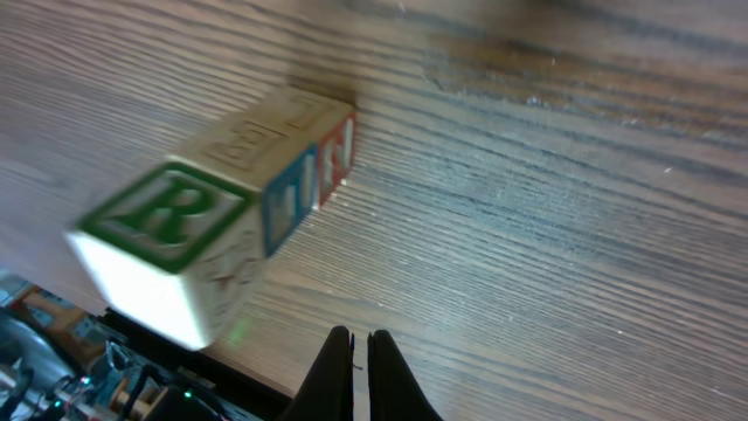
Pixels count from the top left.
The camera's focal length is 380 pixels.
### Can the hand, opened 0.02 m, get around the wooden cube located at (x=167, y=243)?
No.

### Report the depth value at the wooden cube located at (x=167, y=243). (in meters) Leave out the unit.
0.082

